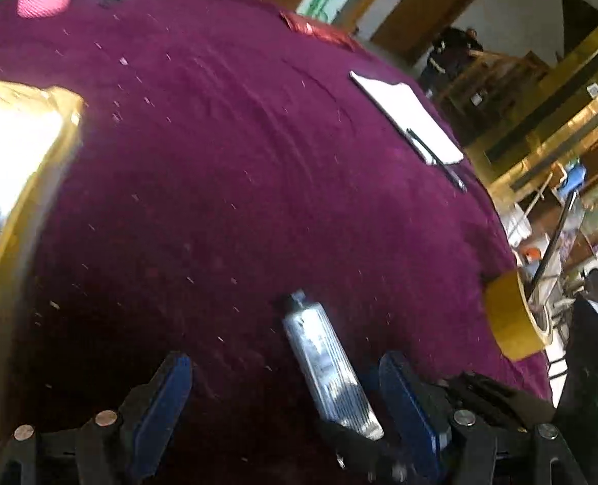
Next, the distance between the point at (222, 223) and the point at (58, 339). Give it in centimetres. 11.8 centimetres
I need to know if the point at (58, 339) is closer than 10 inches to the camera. yes
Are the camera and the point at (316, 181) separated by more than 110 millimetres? yes
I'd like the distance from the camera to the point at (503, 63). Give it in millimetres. 2466 millimetres
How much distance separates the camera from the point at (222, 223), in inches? 7.5 inches
